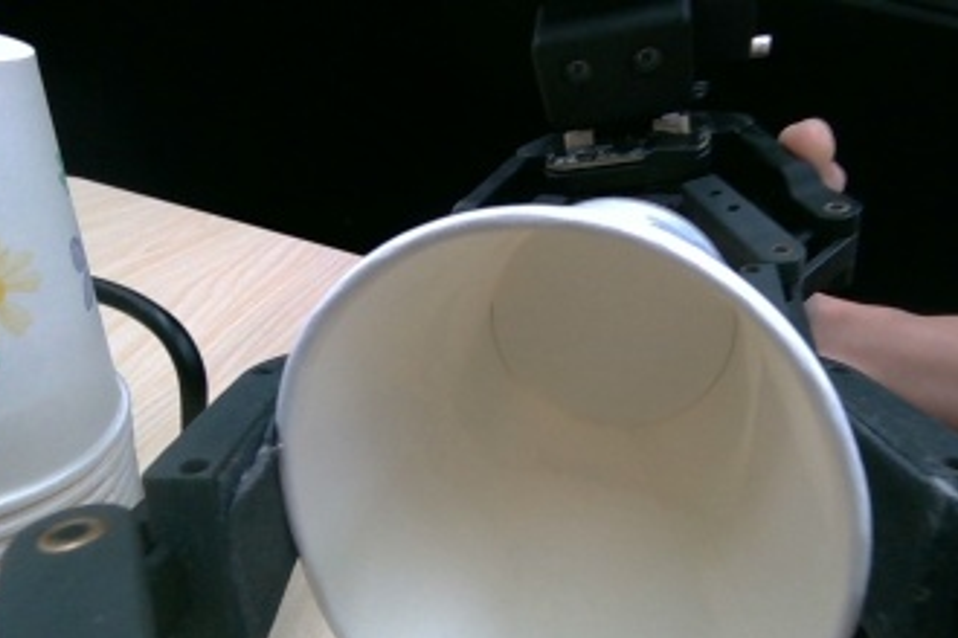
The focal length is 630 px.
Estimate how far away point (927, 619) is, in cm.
6.1
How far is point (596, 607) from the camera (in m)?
0.09
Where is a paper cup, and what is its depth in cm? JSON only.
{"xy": [570, 453], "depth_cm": 11.4}
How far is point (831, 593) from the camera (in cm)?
6.3
